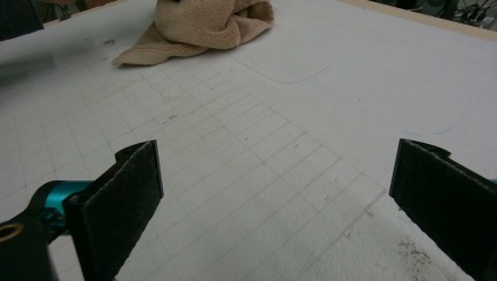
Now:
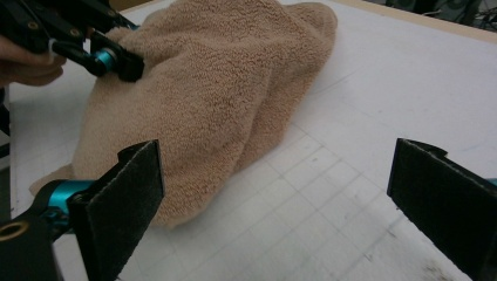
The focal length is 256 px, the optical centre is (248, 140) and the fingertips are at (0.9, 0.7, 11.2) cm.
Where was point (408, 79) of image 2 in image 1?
[387, 68]
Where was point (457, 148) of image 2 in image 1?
[432, 131]
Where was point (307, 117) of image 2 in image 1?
[289, 105]
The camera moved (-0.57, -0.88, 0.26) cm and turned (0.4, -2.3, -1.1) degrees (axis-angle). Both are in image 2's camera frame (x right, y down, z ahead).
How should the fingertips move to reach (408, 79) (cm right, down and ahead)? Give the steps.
In image 1: (387, 68)
Lens distortion: small
Without the rotation = (387, 68) rotated by (-0.4, 2.3, 1.1) degrees = (402, 71)
Disparity in y = 71 - 79 = -8 px, too small to triangulate
Depth by eye ≈ 27.0 cm
Right of the camera ≈ 17.1 cm
Down from the camera ≈ -6.5 cm
From the fingertips = (right, down, depth) - fingertips = (17.1, -6.5, 27.0) - (0.9, 0.7, 11.2) = (16.2, -7.2, 15.8) cm
Between the fingers? no
